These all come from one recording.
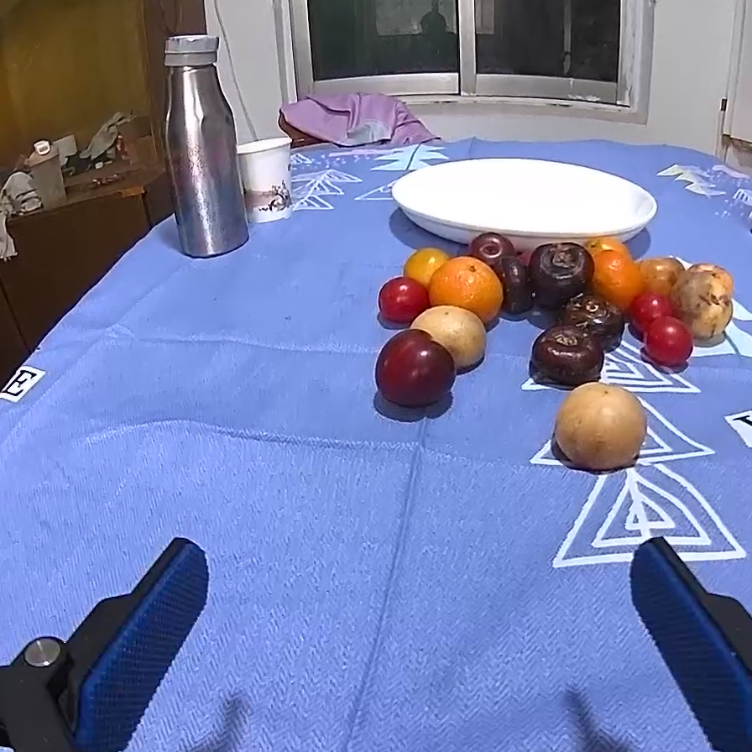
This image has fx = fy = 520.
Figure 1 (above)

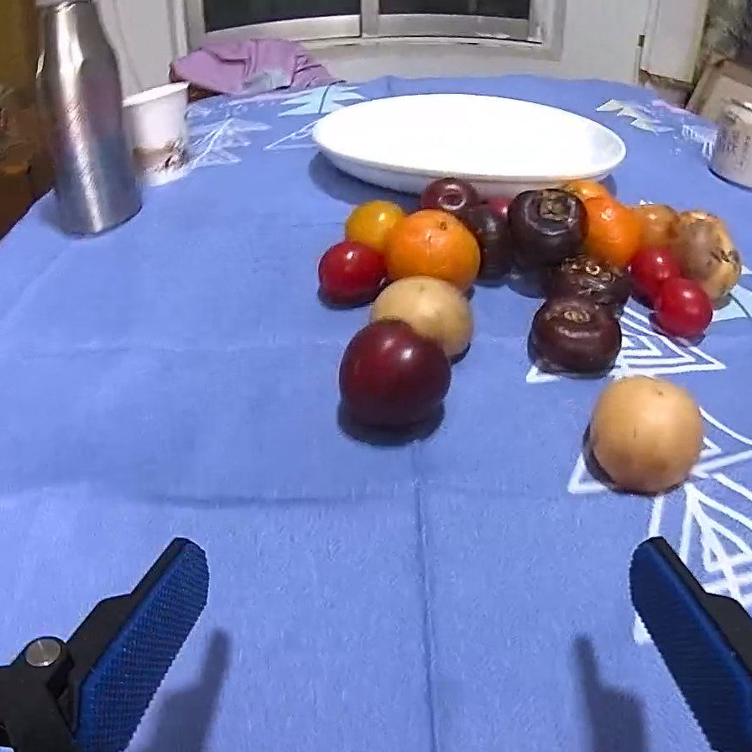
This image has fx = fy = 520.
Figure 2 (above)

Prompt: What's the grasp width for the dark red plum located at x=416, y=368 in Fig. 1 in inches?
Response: About 1.5 inches, judging by the image.

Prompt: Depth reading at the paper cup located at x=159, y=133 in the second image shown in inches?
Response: Its depth is about 14.0 inches.

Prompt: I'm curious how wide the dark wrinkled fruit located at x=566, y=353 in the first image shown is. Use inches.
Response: I'd estimate 1.6 inches.

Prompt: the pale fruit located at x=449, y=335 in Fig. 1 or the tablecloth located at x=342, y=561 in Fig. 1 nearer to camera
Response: The tablecloth is closer to the camera.

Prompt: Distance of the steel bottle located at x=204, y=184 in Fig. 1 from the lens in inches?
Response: It's about 16.3 inches away.

